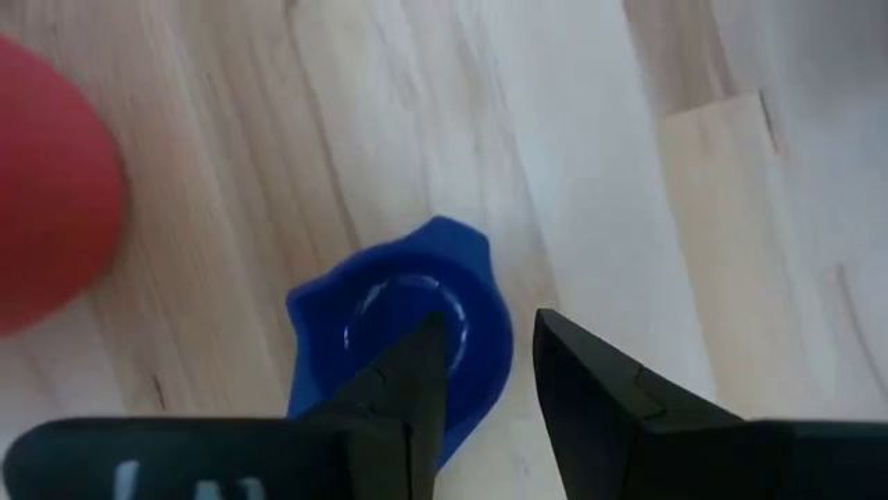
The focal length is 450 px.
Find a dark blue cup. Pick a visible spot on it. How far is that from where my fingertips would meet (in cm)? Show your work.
Where the fingertips would meet: pixel (493, 330), depth ≈ 10.9 cm
Dark blue cup: pixel (421, 275), depth ≈ 12.1 cm
Forward = object depth - fingertip depth = 12.1 - 10.9 = 1.2 cm
Right of the fingertips ≈ -1.8 cm
Down from the fingertips ≈ -1.3 cm
Distance = √(forward² + right² + down²) = √(1.2² + (-1.8)² + (-1.3)²) = 2.5 cm
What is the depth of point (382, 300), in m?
0.122
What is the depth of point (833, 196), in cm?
14.8
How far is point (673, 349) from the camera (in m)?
0.145
